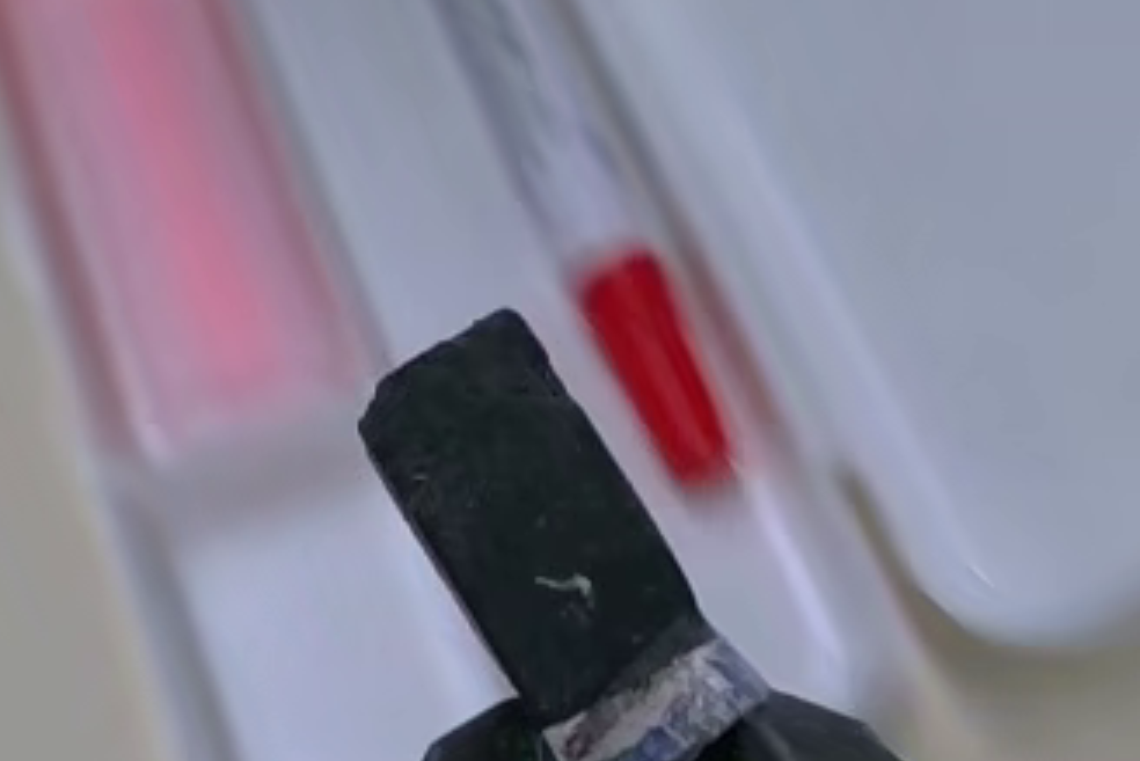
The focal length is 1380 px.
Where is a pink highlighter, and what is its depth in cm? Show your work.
Location: (161, 199)
Edge pixels: (24, 152), (244, 67)
Span in pixels = √((244 - 24)² + (152 - 67)²) = 236 px
True span ≈ 3.5 cm
Depth = focal length × true span / span in pixels = 1380 × 3.5 / 236 = 20.5 cm
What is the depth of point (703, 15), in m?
0.194
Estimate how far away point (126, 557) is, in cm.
17.8
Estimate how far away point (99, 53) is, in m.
0.198
